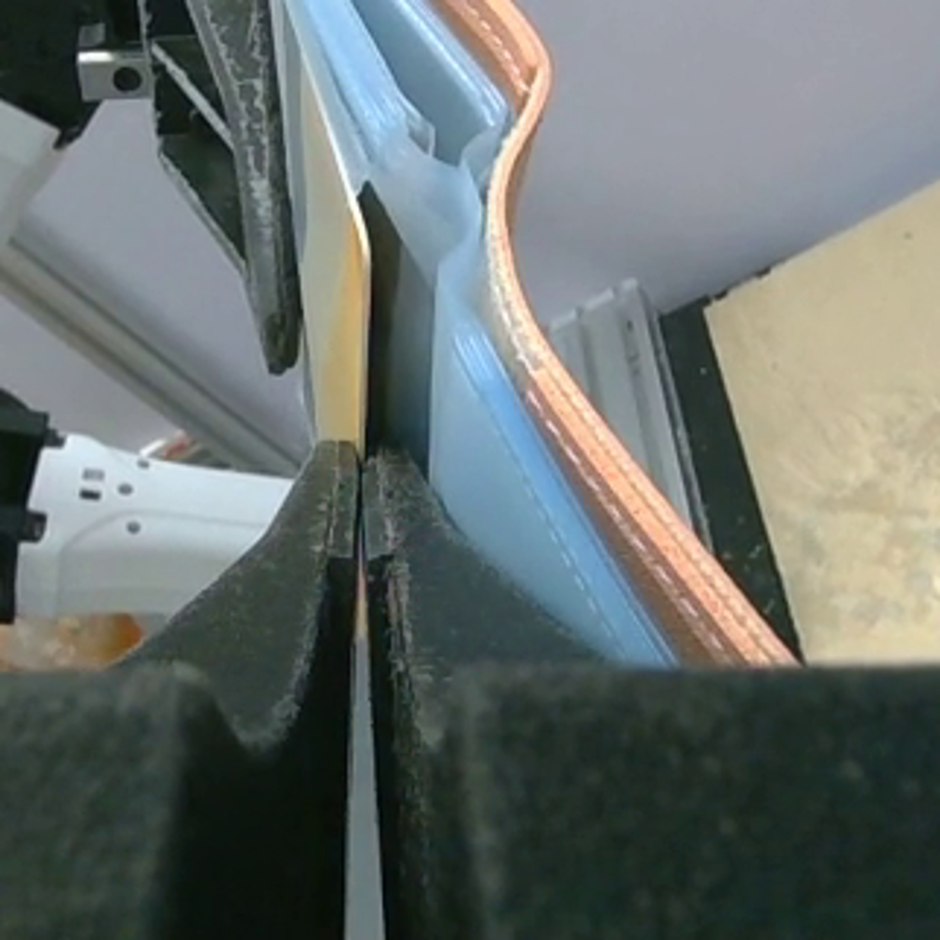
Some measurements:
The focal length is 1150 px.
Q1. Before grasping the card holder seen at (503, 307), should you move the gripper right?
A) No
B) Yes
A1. B)

